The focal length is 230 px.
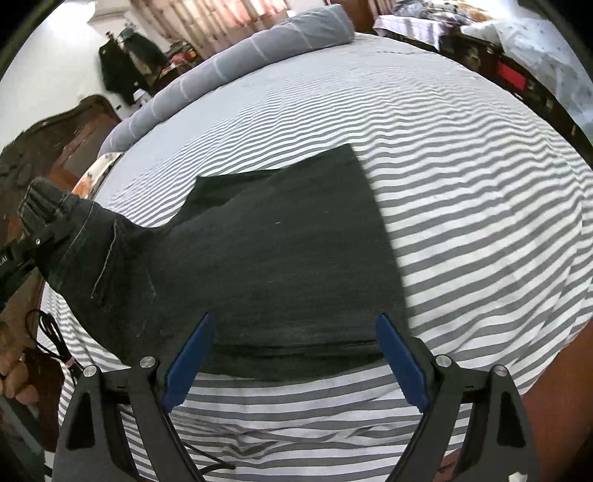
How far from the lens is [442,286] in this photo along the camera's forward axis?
0.516 ft

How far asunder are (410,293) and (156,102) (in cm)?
128.4

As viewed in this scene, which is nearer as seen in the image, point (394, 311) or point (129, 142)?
point (394, 311)

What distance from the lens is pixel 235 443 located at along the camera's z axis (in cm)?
16.1

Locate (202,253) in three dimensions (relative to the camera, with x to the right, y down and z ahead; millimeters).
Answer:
(-109, 2, 256)

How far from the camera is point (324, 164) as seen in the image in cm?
25.7

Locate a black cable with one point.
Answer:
(51, 340)

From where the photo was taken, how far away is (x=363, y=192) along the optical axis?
0.744ft

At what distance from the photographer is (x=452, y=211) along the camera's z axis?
7.11 inches

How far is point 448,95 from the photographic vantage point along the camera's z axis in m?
0.275

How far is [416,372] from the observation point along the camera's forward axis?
65mm

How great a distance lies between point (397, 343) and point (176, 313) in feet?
0.778

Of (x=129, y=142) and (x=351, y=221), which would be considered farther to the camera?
(x=129, y=142)

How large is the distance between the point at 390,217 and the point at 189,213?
10.66 inches

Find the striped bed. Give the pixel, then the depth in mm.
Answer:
[463,178], 193 mm

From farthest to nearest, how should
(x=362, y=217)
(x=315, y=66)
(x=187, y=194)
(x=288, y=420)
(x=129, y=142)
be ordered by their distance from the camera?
(x=129, y=142), (x=315, y=66), (x=187, y=194), (x=362, y=217), (x=288, y=420)

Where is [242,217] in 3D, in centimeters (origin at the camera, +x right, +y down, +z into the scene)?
(-6.2, -4.2, 26.7)

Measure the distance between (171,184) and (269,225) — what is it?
28.4 cm

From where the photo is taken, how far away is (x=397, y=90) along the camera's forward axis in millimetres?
321
